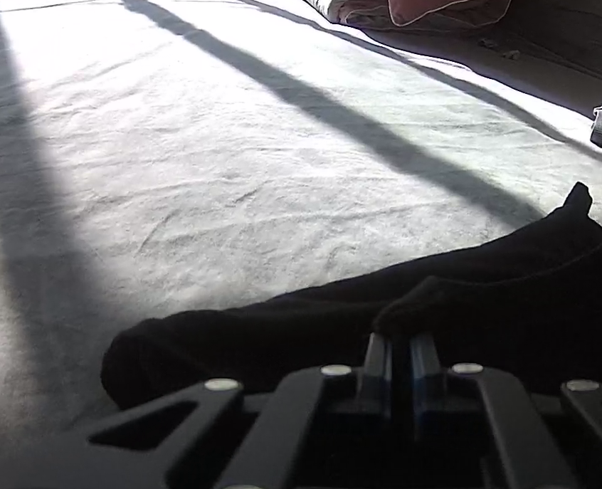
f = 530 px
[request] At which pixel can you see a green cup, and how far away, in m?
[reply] not in view
[request] distance from camera to the bed seen at (x=190, y=117) (m)? Roughly is fine.
[reply] 0.51
[request] what is distance of point (x=253, y=72) to the camera
I need it in m. Roughly is fine.
[reply] 0.68
